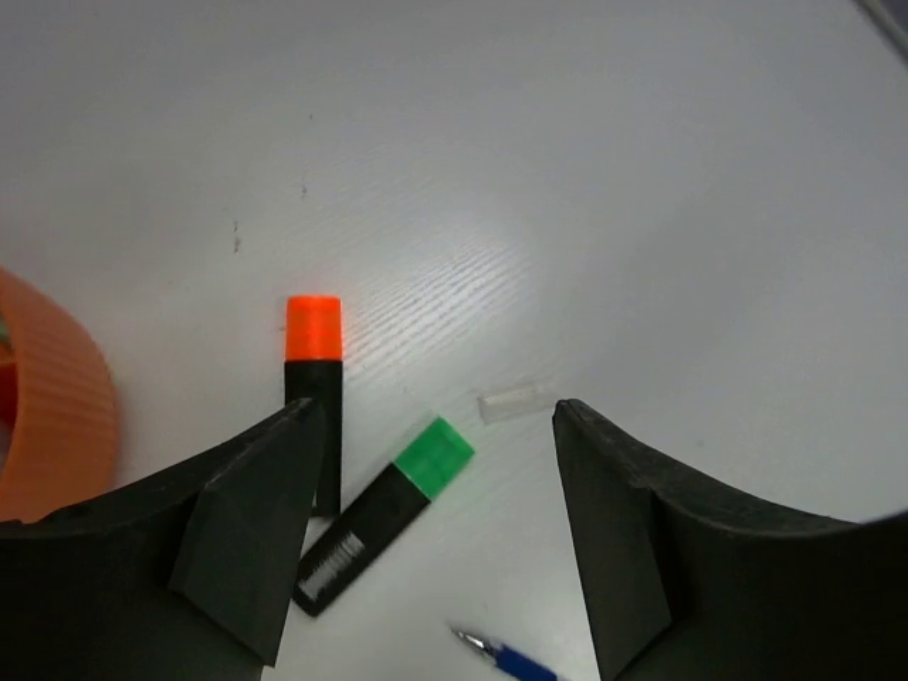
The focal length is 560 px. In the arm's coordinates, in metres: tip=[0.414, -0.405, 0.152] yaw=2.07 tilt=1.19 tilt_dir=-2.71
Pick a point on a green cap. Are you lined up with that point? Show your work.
Green cap: pixel (433, 460)
Spot straight below the gripper: (407, 454)
Offset right in the picture ≈ 0.012 m
Offset up in the picture ≈ -0.003 m
Picture right, in the arm's axes = (cos(yaw), sin(yaw)) = (cos(2.07), sin(2.07)) = (-0.479, 0.878)
Picture up, in the arm's axes = (-sin(yaw), cos(yaw)) = (-0.878, -0.479)
Move = offset right × picture right + offset up × picture up = 0.012 × (-0.479, 0.878) + (-0.003) × (-0.878, -0.479) = (-0.003, 0.012) m
Target = tip + move = (0.414, -0.405) + (-0.003, 0.012) = (0.411, -0.393) m
Length of the move = √((-0.003)² + 0.012²) = 0.012 m
Lined up (within 0.02 m)? 0.012 < 0.02, so yes
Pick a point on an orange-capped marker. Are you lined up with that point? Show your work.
Orange-capped marker: pixel (314, 355)
Spot straight below the gripper: (407, 454)
Offset right in the picture ≈ -0.045 m
Offset up in the picture ≈ 0.045 m
Picture right, in the arm's axes = (cos(yaw), sin(yaw)) = (cos(2.07), sin(2.07)) = (-0.479, 0.878)
Picture up, in the arm's axes = (-sin(yaw), cos(yaw)) = (-0.878, -0.479)
Move = offset right × picture right + offset up × picture up = -0.045 × (-0.479, 0.878) + 0.045 × (-0.878, -0.479) = (-0.018, -0.061) m
Target = tip + move = (0.414, -0.405) + (-0.018, -0.061) = (0.396, -0.466) m
Length of the move = √((-0.018)² + (-0.061)²) = 0.064 m
Lined up (within 0.02 m)? 0.064 ≥ 0.02, so no
